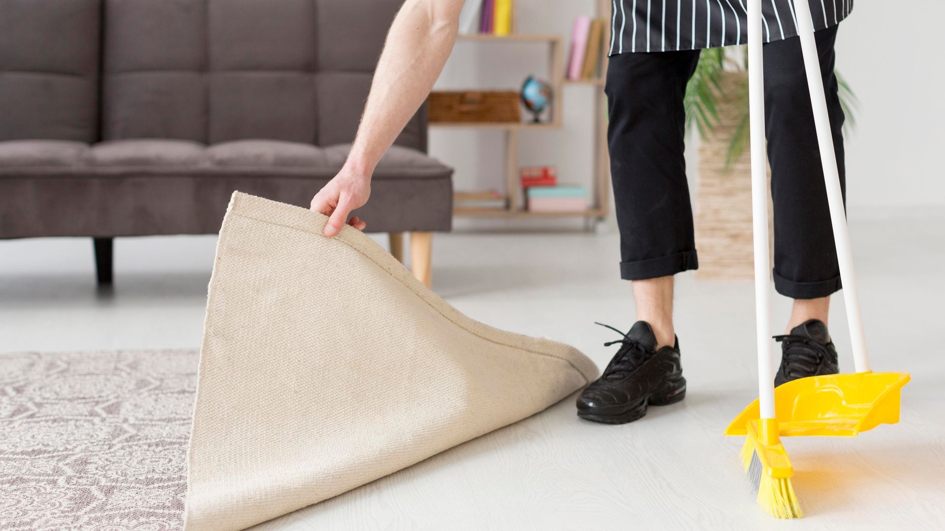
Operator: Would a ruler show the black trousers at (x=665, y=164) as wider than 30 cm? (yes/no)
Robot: Yes.
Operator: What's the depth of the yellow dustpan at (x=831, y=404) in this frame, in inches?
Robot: 88.2 in.
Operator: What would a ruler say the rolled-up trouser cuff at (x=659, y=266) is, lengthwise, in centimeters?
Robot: 16.2 cm.
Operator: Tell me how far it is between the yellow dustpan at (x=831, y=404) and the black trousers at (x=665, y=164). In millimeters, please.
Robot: 662 mm.
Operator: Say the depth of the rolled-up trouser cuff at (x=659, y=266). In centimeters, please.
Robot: 266.7 cm.
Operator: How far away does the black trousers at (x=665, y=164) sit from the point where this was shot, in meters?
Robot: 2.682 m.
